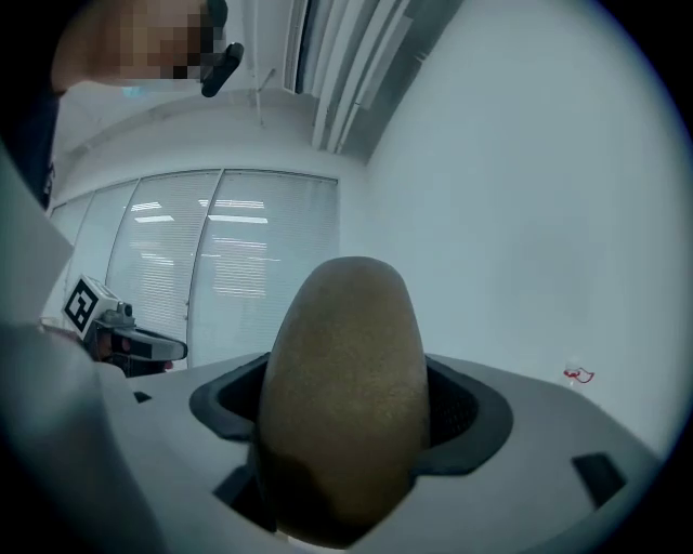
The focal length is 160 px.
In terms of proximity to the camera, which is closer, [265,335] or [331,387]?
[331,387]

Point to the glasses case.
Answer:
[344, 391]

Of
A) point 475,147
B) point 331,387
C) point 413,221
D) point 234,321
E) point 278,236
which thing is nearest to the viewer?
point 331,387

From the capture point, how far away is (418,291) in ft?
2.494

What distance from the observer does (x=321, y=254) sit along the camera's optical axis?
4.161ft

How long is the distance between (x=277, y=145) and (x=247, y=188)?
0.630 meters

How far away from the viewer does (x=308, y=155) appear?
143.4cm

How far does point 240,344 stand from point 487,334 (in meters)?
1.340

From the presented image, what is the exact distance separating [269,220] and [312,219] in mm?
353

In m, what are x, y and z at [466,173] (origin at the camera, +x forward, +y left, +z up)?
(0.493, -0.465, 0.391)

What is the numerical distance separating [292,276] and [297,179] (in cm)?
91.6

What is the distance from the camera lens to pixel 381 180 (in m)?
1.217

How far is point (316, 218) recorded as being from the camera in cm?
132.5

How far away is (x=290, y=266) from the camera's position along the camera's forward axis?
118.6 cm

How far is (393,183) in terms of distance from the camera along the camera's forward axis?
103.1 centimetres

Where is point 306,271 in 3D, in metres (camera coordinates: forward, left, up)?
(1.211, 0.295, 0.024)

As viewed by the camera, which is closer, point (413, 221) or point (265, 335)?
point (413, 221)

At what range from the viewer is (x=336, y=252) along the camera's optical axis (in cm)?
130.7
